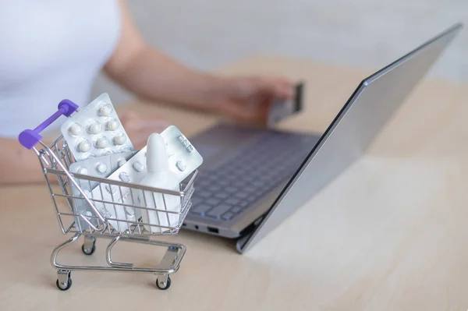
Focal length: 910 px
[request] Give the depth of the laptop keyboard near [249, 174] relative to the camera.
[reply] The camera is 836 millimetres from the laptop keyboard near [249, 174].
[request] Give the depth of the bottle cap near [156, 153] relative to the camera.
[reply] The camera is 616 millimetres from the bottle cap near [156, 153].
[request] Give the depth of the laptop screen near [352, 131] relative to the camera.
[reply] The camera is 747 millimetres from the laptop screen near [352, 131].
[request] Give the depth of the blister pack of pills near [139, 171] relative to the camera.
[reply] The camera is 636 millimetres from the blister pack of pills near [139, 171].
[request] Give the depth of the metal wire shopping basket near [98, 217] relative to the camera.
[reply] The camera is 630 millimetres from the metal wire shopping basket near [98, 217].
[request] What's the actual width across the bottle cap near [156, 153]?
[reply] Maybe 13 millimetres.
[request] What's the actual width across the blister pack of pills near [139, 171]?
[reply] Just about 38 millimetres.
